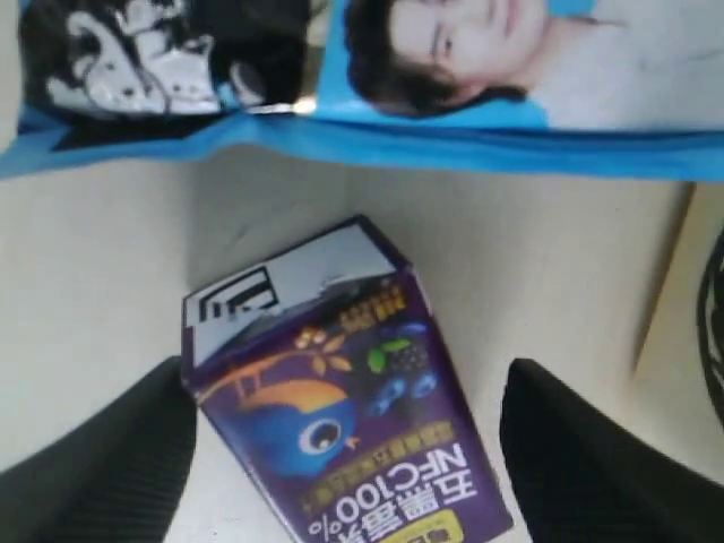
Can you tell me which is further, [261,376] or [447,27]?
[261,376]

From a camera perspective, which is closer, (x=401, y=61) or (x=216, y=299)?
(x=401, y=61)

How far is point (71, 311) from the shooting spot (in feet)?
0.417

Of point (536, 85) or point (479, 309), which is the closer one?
point (536, 85)

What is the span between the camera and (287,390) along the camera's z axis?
10.7 cm

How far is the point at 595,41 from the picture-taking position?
0.081 m

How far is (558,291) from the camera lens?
16.2 cm

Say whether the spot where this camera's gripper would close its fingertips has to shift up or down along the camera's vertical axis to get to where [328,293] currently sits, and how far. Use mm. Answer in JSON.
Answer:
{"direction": "up", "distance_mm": 23}

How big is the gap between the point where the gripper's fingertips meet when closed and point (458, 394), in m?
0.022

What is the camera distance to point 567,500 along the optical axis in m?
0.090

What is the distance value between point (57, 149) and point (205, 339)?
4.4cm

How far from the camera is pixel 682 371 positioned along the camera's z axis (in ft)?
0.503

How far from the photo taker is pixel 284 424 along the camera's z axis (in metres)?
0.110

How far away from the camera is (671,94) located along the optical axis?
8.4 centimetres

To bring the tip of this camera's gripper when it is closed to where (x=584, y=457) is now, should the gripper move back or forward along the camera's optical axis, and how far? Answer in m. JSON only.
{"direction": "back", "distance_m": 0.036}

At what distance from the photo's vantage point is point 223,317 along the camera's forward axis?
114mm

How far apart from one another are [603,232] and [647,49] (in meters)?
0.084

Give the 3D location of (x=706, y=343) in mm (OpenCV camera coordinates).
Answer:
(89, 25, 144)

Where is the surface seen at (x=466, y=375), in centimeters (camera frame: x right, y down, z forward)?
(3.1, 3.8, 16.4)

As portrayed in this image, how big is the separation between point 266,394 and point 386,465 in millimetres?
34

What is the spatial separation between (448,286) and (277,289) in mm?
55

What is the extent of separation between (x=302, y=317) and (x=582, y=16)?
0.218 feet

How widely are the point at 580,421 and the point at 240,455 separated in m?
0.064

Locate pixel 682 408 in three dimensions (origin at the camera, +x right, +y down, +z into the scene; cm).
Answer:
(8.8, 4.4, 15.4)

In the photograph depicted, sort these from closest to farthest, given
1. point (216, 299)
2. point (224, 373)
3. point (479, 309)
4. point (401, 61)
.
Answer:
point (401, 61) < point (224, 373) < point (216, 299) < point (479, 309)

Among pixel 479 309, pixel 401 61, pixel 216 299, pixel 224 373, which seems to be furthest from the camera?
pixel 479 309

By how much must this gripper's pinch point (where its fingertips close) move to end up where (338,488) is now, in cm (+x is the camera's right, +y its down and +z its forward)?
(-0.4, 2.0, 0.0)
